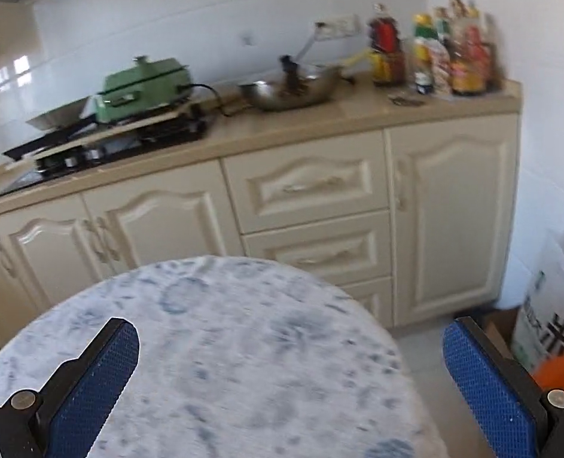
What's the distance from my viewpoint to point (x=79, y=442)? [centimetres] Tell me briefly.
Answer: From the viewpoint of this photo, point (x=79, y=442) is 6.7 centimetres away.
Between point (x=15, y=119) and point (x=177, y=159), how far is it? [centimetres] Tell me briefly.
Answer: Point (x=177, y=159) and point (x=15, y=119) are 107.1 centimetres apart.
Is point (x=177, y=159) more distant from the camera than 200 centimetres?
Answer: no
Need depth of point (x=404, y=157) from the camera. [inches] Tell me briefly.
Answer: Relative to the camera, point (x=404, y=157) sits at a depth of 34.0 inches.
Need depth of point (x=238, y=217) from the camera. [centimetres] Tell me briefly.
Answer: Along the camera's viewing axis, point (x=238, y=217) is 92.3 centimetres out.
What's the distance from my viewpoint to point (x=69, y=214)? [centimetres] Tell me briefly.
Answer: The depth of point (x=69, y=214) is 89.6 centimetres.
